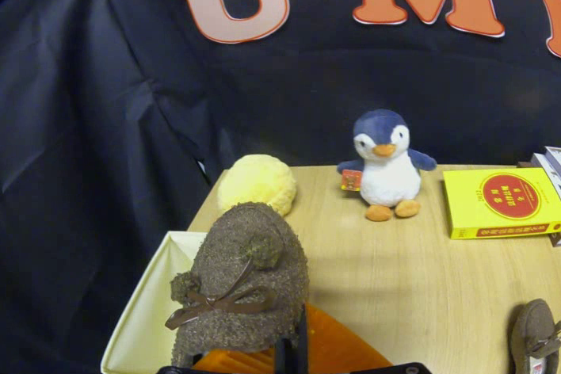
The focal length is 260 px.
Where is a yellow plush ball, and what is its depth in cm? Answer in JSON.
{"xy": [257, 181], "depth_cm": 47.5}
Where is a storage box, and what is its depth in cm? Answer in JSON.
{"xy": [139, 316], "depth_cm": 26.1}
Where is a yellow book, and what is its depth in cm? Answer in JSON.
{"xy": [503, 200], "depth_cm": 37.7}
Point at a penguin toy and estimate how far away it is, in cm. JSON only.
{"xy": [387, 166], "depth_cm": 43.4}
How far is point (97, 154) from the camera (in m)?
0.644
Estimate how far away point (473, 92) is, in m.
0.456
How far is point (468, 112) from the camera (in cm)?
50.2
